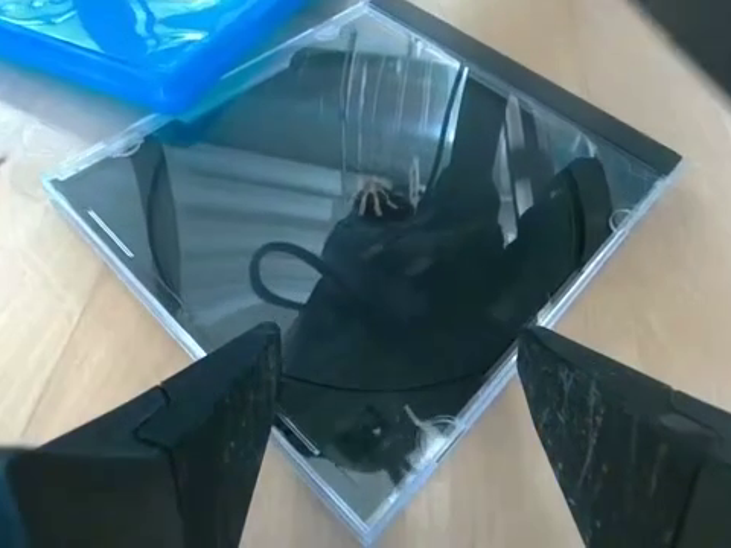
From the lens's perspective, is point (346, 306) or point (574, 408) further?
point (346, 306)

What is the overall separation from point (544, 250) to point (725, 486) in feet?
0.39

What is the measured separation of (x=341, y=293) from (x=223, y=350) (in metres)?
0.07

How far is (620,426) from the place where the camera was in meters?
0.07

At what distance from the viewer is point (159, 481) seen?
5.7 cm

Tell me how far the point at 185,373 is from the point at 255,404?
1.4 centimetres

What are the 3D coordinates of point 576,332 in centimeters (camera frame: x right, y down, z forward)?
(6.5, 1.8, 15.4)

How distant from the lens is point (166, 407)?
7.1 centimetres

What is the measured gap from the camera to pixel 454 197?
0.585ft

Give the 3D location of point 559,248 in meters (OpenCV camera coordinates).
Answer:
(0.066, -0.009, 0.169)

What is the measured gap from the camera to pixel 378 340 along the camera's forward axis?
5.92 inches

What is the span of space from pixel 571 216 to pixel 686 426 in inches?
4.86

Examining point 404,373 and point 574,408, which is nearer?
point 574,408

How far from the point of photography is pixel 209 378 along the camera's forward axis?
0.08 meters

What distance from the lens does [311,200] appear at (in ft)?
0.58

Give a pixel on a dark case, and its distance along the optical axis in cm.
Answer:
[360, 261], 16.4 cm

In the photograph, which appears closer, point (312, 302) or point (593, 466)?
point (593, 466)

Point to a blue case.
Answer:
[162, 37]

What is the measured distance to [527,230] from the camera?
6.78 inches
